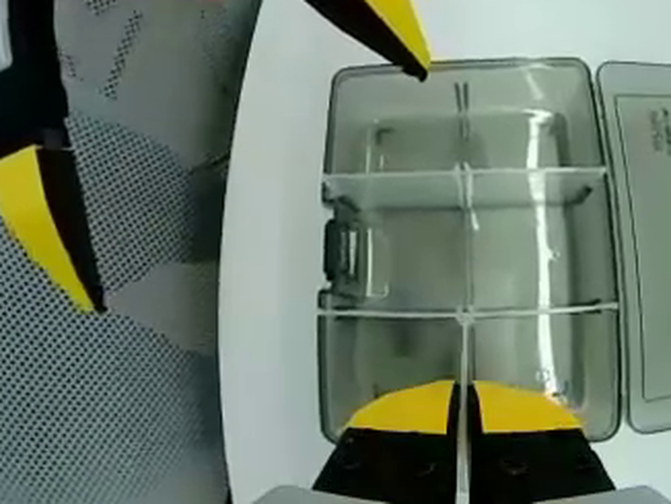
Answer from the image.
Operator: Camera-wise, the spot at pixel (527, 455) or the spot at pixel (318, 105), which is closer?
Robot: the spot at pixel (527, 455)
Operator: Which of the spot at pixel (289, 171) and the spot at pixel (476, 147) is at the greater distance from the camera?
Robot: the spot at pixel (289, 171)
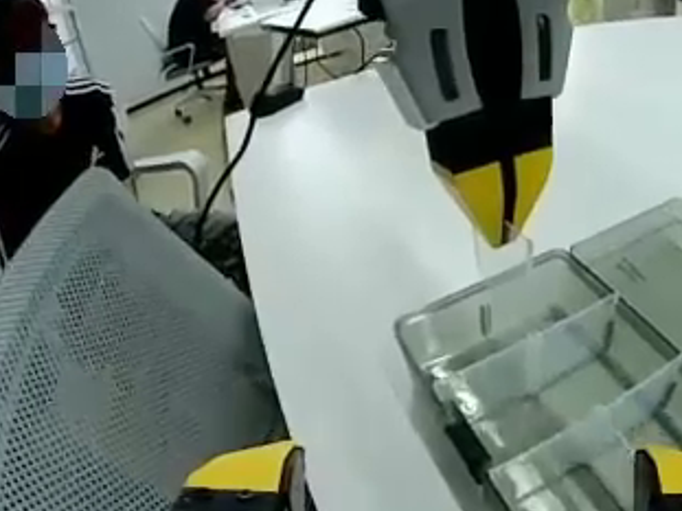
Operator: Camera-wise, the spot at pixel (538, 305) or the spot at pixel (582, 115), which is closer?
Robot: the spot at pixel (538, 305)
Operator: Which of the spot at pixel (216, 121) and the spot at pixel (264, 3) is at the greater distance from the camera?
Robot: the spot at pixel (216, 121)
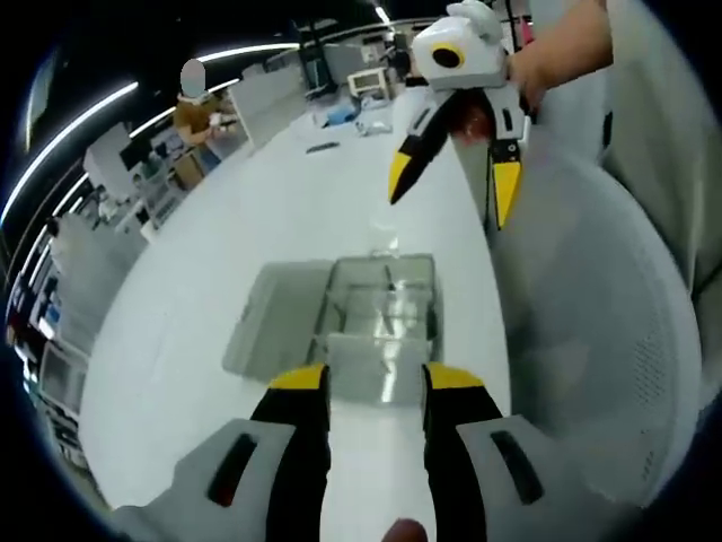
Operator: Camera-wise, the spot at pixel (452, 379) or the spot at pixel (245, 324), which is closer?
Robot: the spot at pixel (452, 379)
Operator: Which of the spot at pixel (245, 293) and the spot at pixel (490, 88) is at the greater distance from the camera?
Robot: the spot at pixel (245, 293)
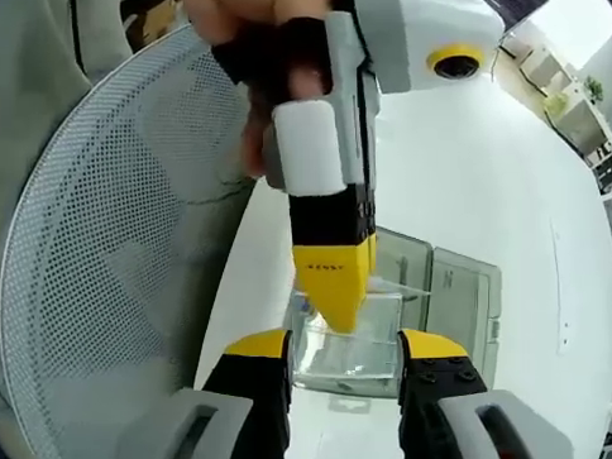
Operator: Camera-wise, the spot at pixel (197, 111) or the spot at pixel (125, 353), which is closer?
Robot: the spot at pixel (125, 353)
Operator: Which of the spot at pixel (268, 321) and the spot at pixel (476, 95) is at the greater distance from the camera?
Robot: the spot at pixel (476, 95)
